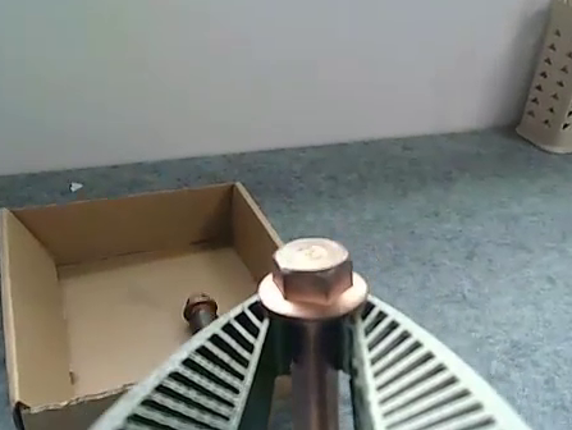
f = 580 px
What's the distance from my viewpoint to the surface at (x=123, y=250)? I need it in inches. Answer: 16.0 in.
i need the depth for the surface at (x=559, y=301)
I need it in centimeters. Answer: It's roughly 41.7 cm from the lens.
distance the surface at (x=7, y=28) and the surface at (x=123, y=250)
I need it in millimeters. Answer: approx 181 mm
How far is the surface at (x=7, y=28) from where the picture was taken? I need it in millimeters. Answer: Somewhere near 429 mm.
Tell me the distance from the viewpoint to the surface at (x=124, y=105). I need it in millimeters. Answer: Close to 492 mm.
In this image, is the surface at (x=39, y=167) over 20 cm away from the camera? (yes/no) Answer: Yes
